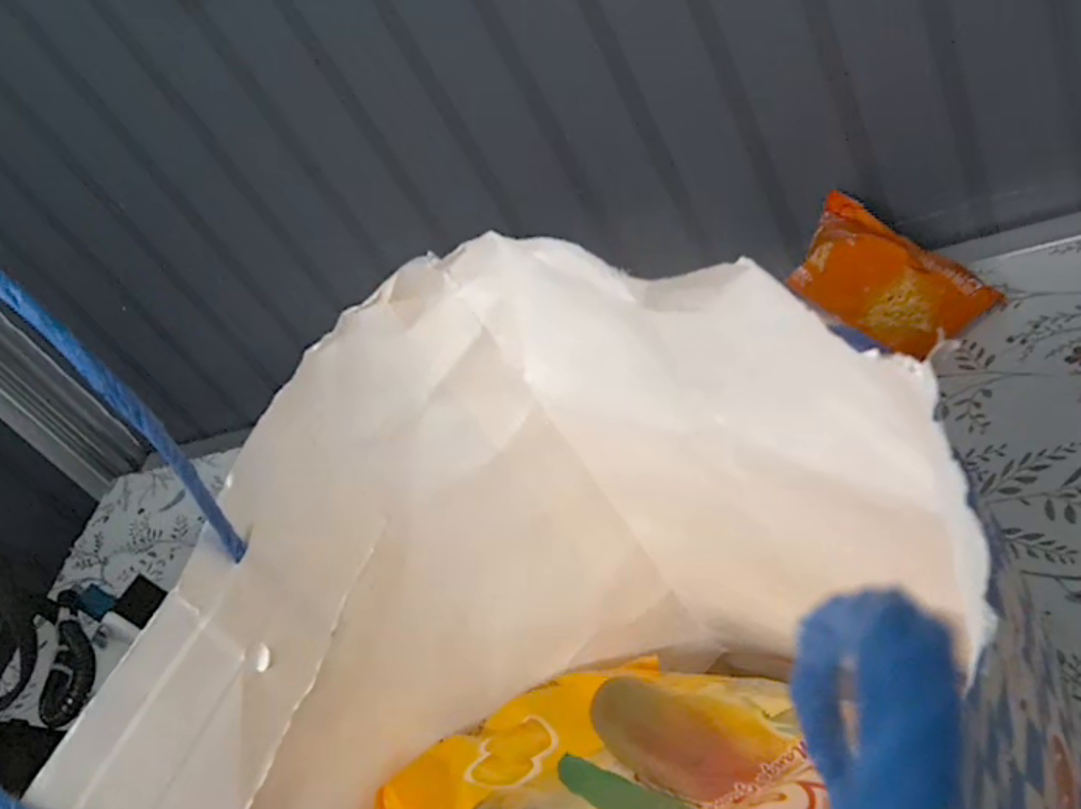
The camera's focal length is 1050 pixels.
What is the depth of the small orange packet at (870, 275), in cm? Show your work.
Physical size ≈ 9.4 cm
Opposite edges: (813, 240), (960, 331)
Size in the image = sqrt((960 - 813)^2 + (331 - 240)^2) = 173 px
Distance = focal length * physical size / size in the image = 1050 * 9.4 / 173 = 57.1 cm
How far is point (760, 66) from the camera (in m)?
0.58
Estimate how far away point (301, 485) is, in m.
0.28
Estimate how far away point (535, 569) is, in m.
0.33
